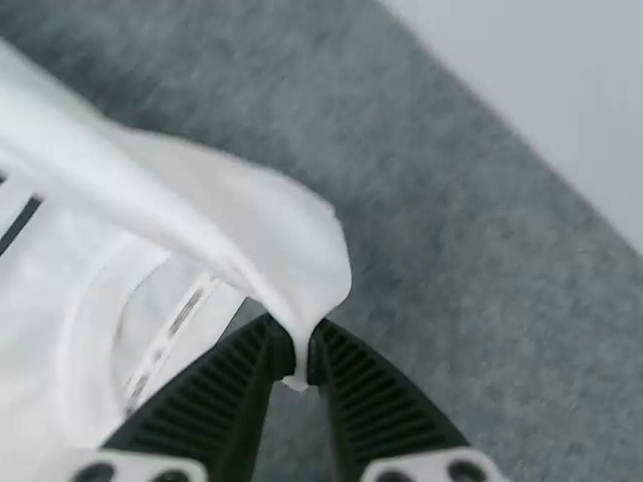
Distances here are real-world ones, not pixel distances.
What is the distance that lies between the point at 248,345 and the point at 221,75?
17.7cm

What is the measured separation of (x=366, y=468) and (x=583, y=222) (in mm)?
316

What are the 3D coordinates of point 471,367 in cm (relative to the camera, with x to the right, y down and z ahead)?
(8.9, 7.9, 28.7)

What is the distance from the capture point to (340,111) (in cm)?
26.5

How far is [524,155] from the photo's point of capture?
0.315m

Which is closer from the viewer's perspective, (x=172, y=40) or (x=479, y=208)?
(x=172, y=40)

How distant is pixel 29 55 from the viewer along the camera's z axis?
0.208 metres

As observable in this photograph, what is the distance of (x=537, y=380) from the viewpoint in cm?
30.8

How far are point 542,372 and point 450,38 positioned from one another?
0.227 meters

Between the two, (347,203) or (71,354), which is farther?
(347,203)

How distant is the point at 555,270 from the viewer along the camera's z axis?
32.0 centimetres

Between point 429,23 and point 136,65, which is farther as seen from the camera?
point 429,23

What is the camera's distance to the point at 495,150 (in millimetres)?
306

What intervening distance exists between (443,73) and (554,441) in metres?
0.258

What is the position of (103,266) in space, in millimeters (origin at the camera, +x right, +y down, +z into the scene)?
(-99, 11, 199)

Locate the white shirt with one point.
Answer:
[200,241]

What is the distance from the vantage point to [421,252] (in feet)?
0.916

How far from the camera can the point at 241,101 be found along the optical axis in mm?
245
